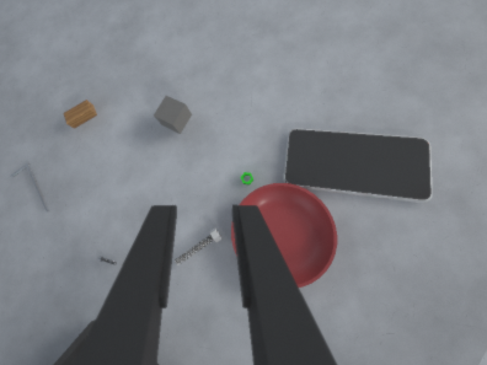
**how far forward along the gripper's axis is the cube at column 172, row 114 relative to the finger tips
In millimeters, please.**
253mm

**Which is closest to the gripper fingers — the phone or the block at column 80, row 114?**
the phone

**Before grasping the bowl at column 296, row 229, what lateral and vertical alignment move is needed? In millimeters, please.**
right by 98mm, then down by 159mm

**Left of the end effector or right of it, where's the surface at column 150, row 1?**
left

**What lateral and vertical jog brings the TCP onto the line toward the bolt at column 199, row 246? In millimeters, please.**
left by 4mm, then down by 185mm

**Measure the sideways offset of the cube at column 172, row 114 from the jaws. In millimeters, please.**
left by 37mm

**Say the depth of the bolt at column 199, row 246. In millimeters, please.**
327mm

